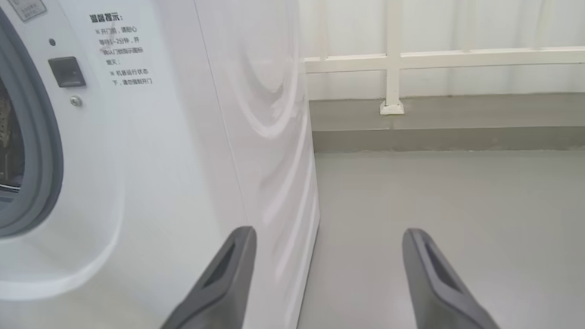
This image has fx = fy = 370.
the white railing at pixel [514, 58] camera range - 0.925 m
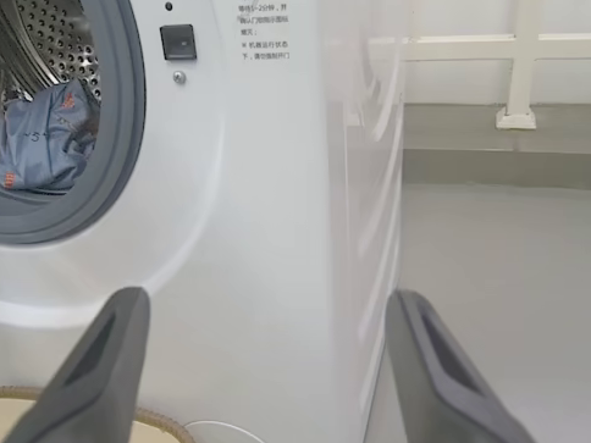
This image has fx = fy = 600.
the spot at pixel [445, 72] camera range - 1.146 m
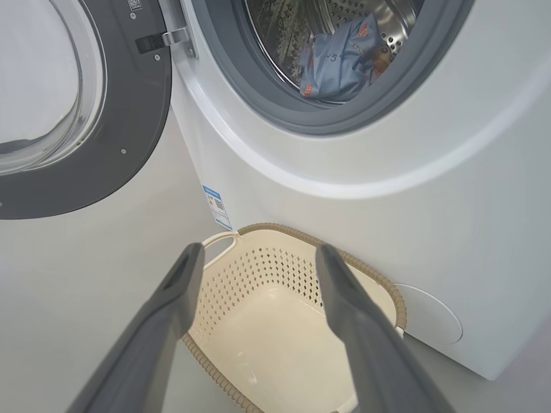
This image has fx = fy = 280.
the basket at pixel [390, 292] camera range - 0.336 m
